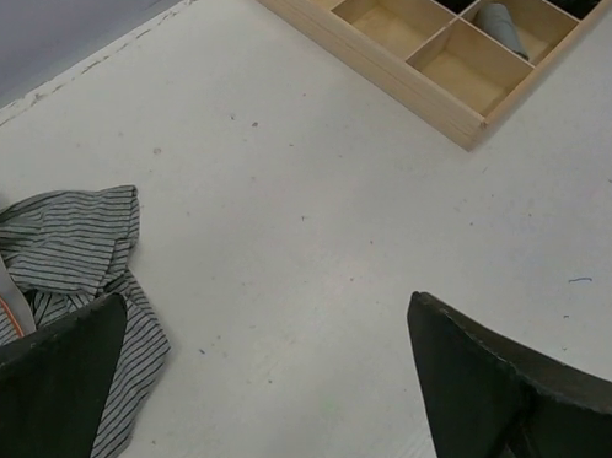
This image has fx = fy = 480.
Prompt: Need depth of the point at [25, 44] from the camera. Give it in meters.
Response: 0.509 m

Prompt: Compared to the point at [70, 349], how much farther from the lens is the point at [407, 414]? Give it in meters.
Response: 0.293 m

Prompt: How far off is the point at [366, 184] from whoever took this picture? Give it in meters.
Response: 0.499 m

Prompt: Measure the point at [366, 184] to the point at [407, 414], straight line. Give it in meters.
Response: 0.224 m

